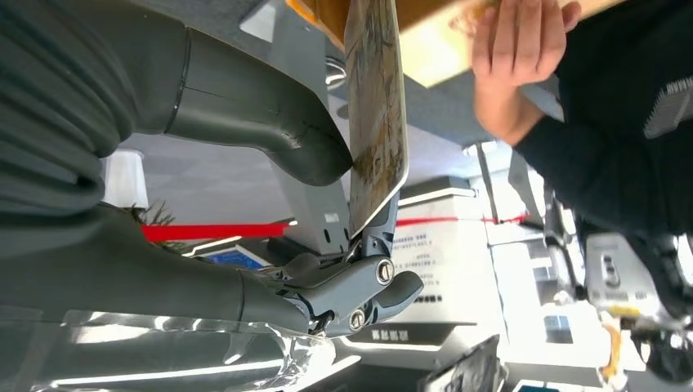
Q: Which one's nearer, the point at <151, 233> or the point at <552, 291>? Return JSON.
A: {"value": "point at <151, 233>"}
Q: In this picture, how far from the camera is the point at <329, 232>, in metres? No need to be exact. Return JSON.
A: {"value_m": 1.2}
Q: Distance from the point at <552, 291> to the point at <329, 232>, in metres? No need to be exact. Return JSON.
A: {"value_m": 6.0}
